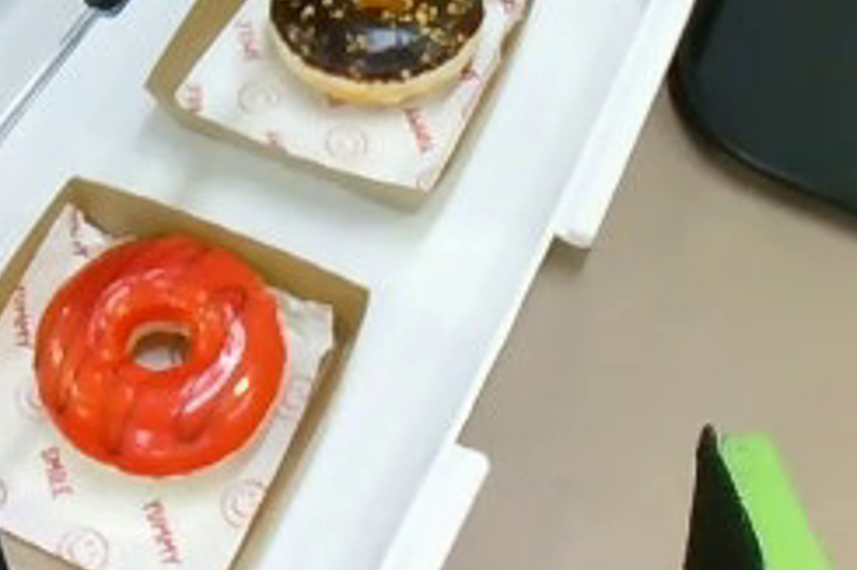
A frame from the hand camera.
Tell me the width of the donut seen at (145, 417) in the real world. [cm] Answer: ~9.1 centimetres.
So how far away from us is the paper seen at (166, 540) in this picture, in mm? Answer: ~438 millimetres.
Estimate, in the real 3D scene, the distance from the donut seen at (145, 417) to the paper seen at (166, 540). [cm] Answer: ~4.9 centimetres.
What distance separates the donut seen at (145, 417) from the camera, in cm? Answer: ~43.1 centimetres.
